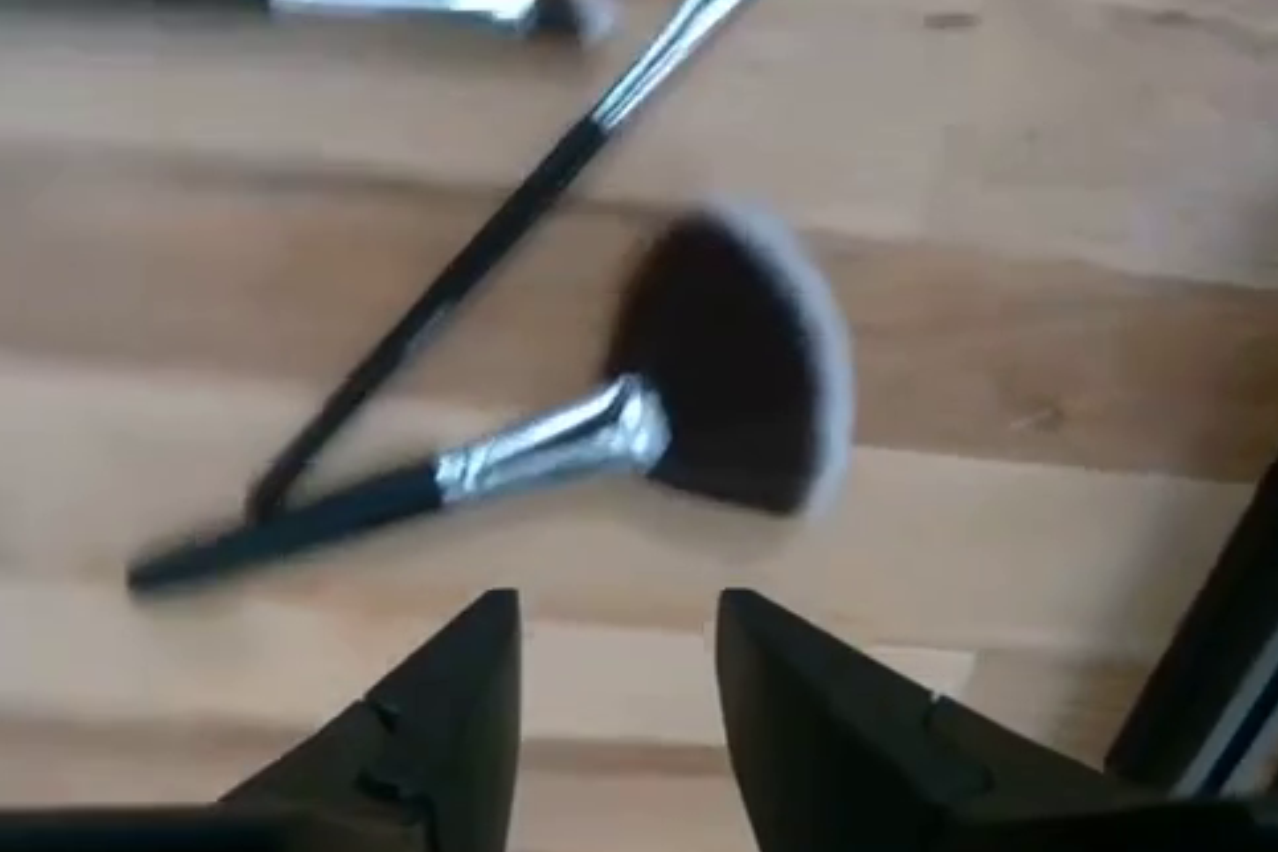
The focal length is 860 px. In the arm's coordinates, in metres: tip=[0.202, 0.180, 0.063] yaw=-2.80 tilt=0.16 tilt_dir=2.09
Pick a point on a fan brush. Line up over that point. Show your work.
Fan brush: at (480, 474)
Spot straight below the gripper: (592, 398)
Gap right in the image ≈ -0.022 m
Gap up in the image ≈ -0.014 m
Image right, in the arm's axes = (cos(yaw), sin(yaw)) = (cos(-2.80), sin(-2.80)) = (-0.942, -0.335)
Image up, in the arm's axes = (-sin(yaw), cos(yaw)) = (0.335, -0.942)
Move = gap right × image right + gap up × image up = -0.022 × (-0.942, -0.335) + (-0.014) × (0.335, -0.942) = (0.016, 0.021) m
New position = tip + move = (0.202, 0.180) + (0.016, 0.021) = (0.218, 0.201) m
Length of the move = √(0.016² + 0.021²) = 0.026 m
Lined up already (within 0.02 m)? 0.026 ≥ 0.02, so no
